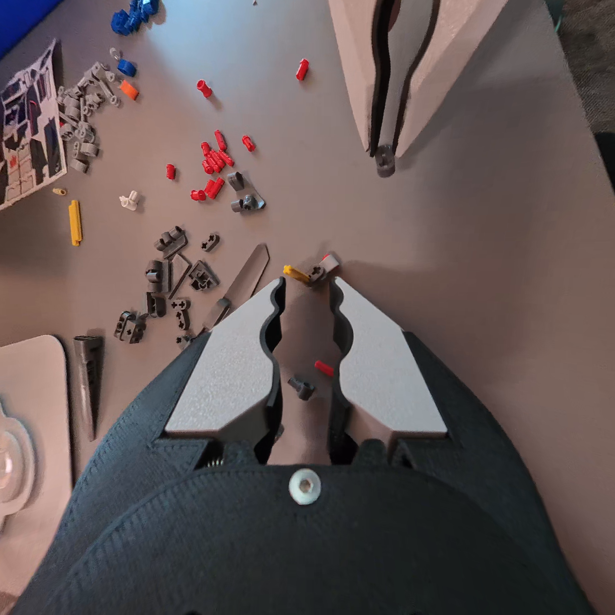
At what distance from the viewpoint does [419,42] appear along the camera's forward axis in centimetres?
14.5

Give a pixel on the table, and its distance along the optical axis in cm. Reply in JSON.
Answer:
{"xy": [466, 299], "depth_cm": 13.0}

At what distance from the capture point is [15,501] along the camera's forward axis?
0.765ft

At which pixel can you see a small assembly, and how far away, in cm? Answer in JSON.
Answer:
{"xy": [313, 271], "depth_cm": 14.8}

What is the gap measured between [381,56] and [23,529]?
429mm

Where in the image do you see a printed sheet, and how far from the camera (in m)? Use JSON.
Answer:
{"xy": [30, 129], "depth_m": 0.273}

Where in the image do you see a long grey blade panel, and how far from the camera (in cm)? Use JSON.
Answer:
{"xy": [246, 282], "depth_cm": 17.2}

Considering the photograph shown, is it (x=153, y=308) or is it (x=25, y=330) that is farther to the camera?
(x=25, y=330)

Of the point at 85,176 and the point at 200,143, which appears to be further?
the point at 85,176

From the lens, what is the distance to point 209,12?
0.20 m

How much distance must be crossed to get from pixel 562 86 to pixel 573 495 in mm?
186

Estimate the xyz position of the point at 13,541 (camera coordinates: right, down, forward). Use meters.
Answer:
(-0.272, 0.216, 0.239)

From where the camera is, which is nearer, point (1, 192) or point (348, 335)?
point (348, 335)

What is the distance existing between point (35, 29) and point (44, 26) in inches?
0.66

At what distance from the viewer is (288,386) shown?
0.526 feet

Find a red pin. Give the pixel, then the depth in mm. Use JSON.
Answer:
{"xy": [323, 368], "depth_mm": 148}

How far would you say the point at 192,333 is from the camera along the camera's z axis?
0.19 m

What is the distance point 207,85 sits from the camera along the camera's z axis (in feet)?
0.65

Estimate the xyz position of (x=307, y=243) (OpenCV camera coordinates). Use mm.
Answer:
(0, -40, 162)

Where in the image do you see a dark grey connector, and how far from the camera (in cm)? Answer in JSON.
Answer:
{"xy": [301, 387], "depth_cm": 15.0}

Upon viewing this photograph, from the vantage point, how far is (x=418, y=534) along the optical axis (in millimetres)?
43

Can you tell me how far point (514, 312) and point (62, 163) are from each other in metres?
0.39

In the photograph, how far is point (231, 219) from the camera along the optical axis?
7.19 inches
